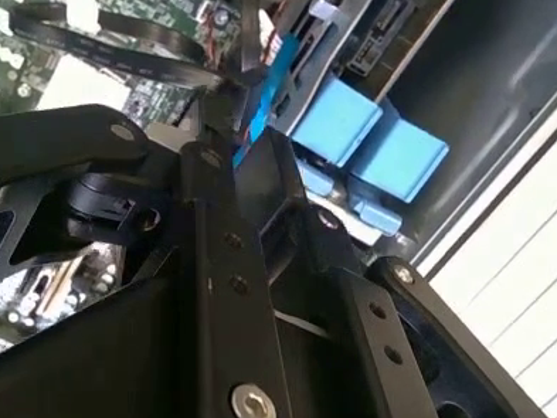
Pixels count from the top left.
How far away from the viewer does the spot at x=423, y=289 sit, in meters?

0.117 m.

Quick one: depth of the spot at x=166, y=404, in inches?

2.7 in.

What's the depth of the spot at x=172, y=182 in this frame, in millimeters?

109 mm.

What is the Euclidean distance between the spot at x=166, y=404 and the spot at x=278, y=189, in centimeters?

6.9 cm.

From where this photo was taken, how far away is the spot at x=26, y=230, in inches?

3.7 in.

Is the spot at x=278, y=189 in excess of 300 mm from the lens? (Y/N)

N.

